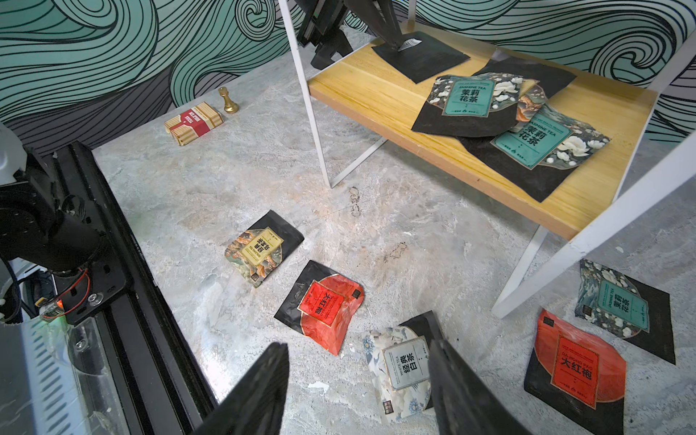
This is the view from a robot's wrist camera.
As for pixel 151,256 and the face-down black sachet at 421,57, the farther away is pixel 151,256.
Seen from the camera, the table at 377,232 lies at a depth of 0.35m.
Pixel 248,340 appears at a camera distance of 0.28m.
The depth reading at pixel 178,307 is 0.31m.
